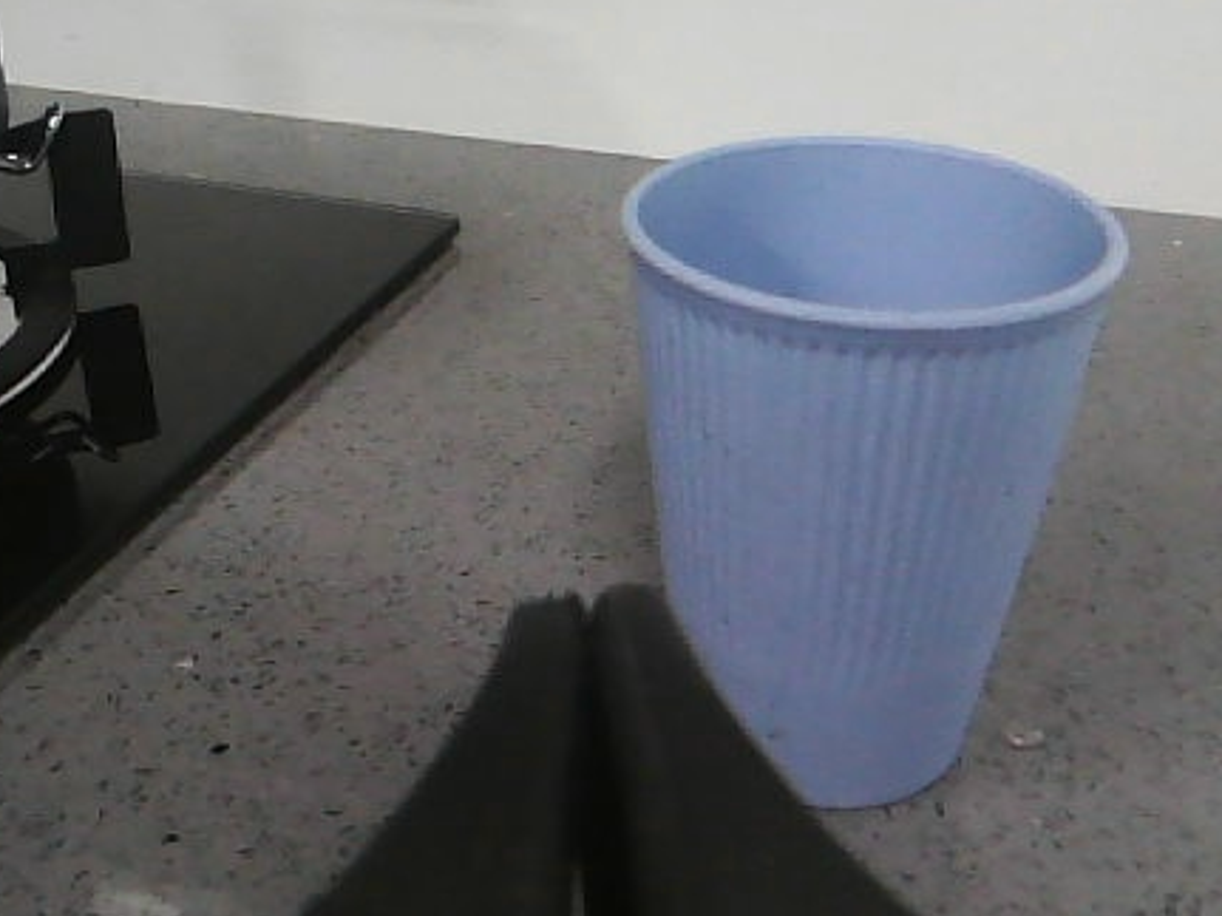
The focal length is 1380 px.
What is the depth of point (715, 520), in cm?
23.2
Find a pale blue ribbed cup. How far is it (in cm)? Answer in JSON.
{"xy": [871, 313], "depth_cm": 20.1}
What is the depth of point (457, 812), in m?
0.075
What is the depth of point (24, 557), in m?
0.315
